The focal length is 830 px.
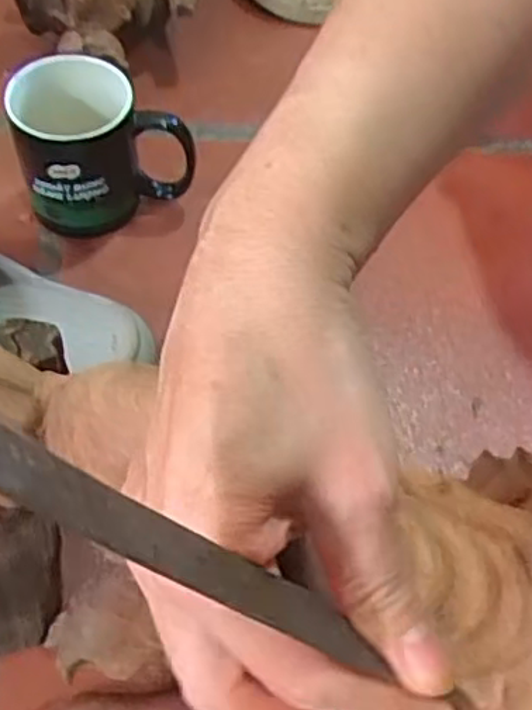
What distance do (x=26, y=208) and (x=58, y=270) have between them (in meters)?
0.062

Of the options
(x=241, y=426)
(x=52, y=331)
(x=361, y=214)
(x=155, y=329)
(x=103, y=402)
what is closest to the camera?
(x=241, y=426)

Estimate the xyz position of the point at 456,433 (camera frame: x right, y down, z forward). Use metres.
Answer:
(0.121, 0.050, 0.529)

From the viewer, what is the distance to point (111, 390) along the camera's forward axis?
0.919 ft

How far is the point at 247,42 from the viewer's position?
69.8cm

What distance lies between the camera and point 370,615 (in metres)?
0.209

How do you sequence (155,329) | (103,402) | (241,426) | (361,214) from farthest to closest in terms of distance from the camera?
(155,329) > (103,402) > (361,214) > (241,426)

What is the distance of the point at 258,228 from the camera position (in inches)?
8.15

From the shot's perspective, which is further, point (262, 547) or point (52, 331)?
point (52, 331)

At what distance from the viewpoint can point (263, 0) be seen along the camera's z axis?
27.84 inches

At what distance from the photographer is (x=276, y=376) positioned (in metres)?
0.199

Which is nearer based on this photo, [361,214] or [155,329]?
[361,214]

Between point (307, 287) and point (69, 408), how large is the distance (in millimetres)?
123

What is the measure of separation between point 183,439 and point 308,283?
0.049 meters

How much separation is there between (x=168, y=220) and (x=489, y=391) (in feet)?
0.837

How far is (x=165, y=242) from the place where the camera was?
0.589 metres

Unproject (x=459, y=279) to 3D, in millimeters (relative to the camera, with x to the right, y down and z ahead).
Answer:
(137, -54, 588)

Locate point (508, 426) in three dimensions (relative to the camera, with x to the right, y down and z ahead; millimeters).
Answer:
(156, 46, 535)

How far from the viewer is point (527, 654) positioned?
23.9cm

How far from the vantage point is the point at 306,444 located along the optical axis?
0.648 feet

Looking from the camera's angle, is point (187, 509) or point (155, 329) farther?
point (155, 329)

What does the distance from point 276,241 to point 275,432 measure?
0.047 m

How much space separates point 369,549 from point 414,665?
1.28 inches
